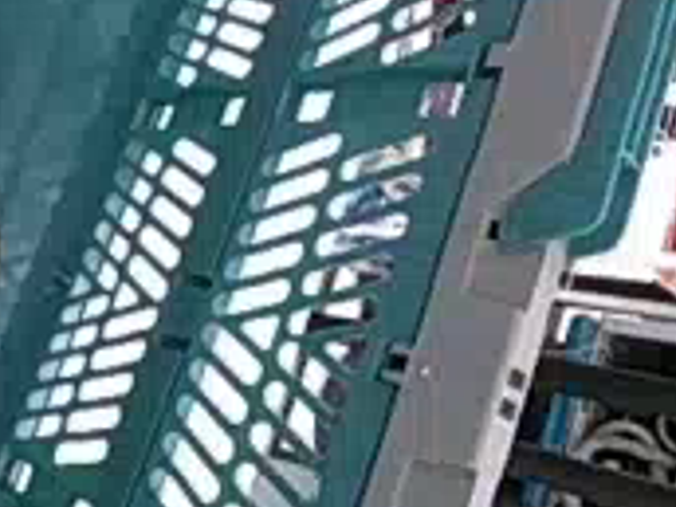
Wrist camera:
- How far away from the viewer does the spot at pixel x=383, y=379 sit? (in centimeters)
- 25.0 cm
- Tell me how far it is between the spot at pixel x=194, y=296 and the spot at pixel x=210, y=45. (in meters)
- 0.127 m
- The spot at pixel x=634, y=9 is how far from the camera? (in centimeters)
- 24.8 cm
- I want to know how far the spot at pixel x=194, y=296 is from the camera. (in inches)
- 12.3 in
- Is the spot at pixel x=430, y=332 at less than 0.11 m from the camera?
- no
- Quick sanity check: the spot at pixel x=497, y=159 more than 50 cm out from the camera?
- no
